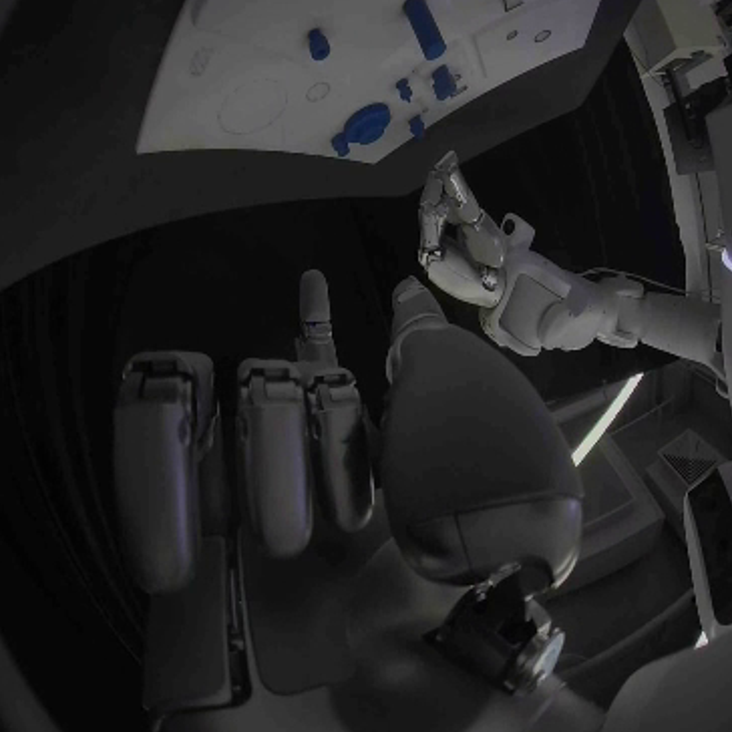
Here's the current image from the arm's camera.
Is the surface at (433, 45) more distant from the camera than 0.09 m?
Yes.

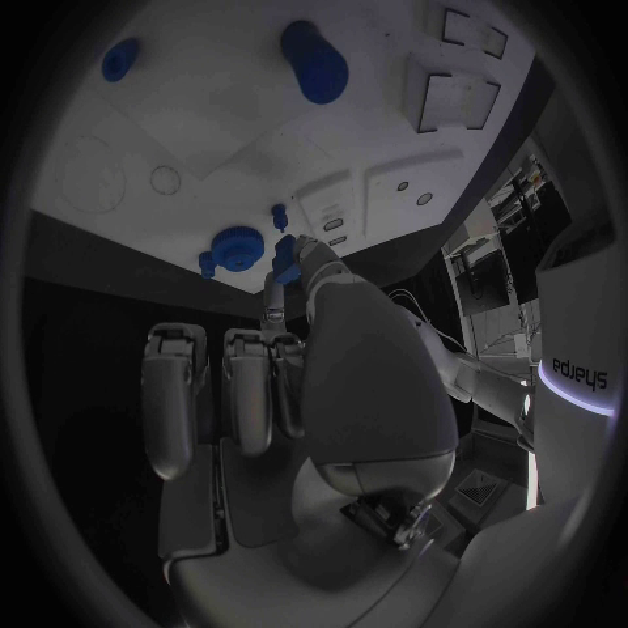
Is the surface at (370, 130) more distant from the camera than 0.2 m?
No.

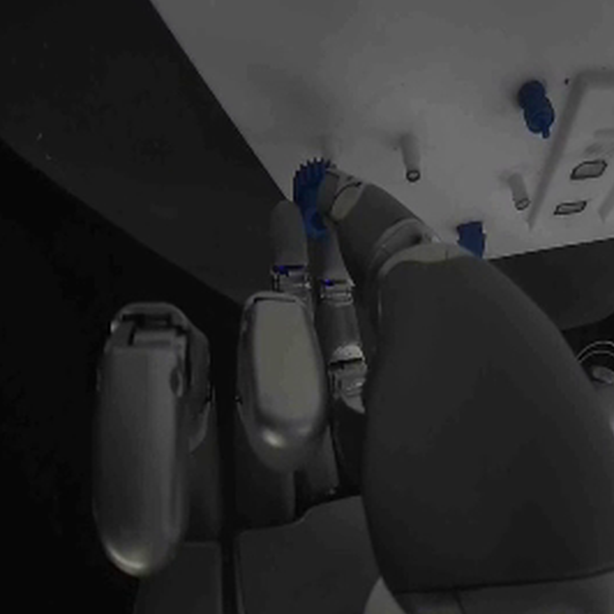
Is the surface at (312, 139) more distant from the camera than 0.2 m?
No.

